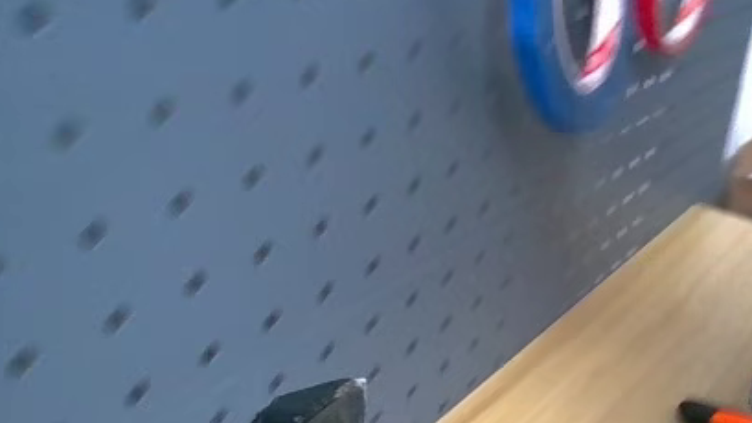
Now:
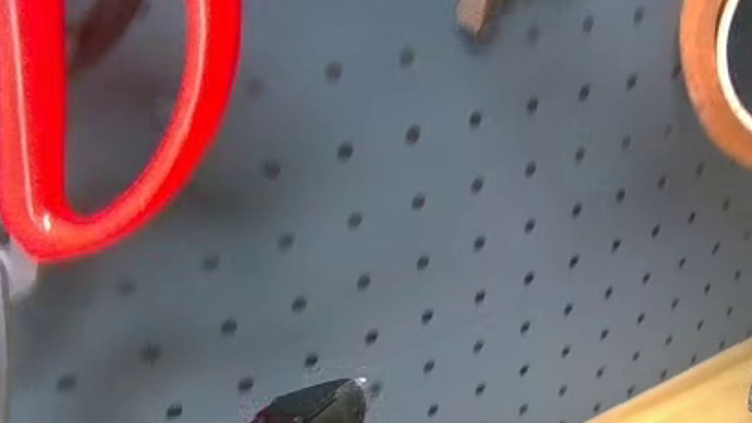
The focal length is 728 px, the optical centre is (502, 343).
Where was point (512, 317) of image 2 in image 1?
out of view
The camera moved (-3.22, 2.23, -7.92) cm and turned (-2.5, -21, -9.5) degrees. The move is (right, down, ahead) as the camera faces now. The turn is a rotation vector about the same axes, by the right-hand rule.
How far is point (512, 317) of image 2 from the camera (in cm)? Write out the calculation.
In image 1: out of view, so can't triangulate
Depth by eye ≈ 32.0 cm
